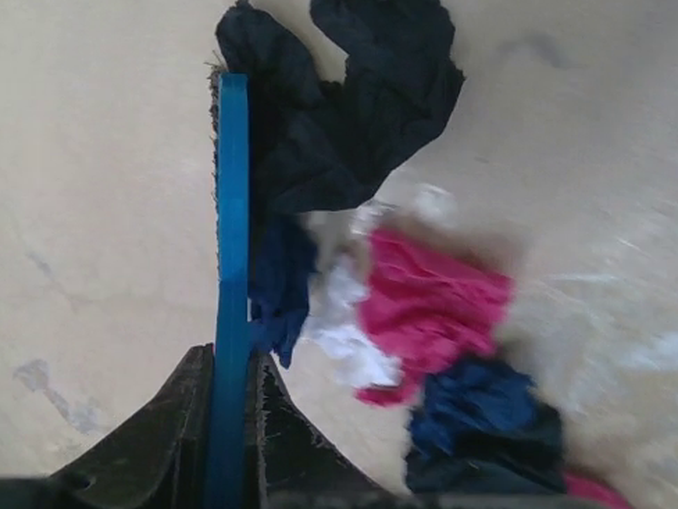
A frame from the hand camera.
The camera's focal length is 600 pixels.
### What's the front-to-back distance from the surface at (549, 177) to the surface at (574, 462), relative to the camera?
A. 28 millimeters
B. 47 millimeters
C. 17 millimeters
B.

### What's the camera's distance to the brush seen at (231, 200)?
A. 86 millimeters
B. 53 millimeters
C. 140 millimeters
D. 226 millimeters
C.

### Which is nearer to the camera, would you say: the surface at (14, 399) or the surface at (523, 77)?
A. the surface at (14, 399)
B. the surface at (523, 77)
B.

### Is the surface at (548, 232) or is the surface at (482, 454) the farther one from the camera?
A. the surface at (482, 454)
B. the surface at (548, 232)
A.

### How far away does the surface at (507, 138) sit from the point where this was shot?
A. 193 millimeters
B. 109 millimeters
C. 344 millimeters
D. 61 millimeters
A.

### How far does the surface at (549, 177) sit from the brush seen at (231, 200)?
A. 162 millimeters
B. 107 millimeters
B.

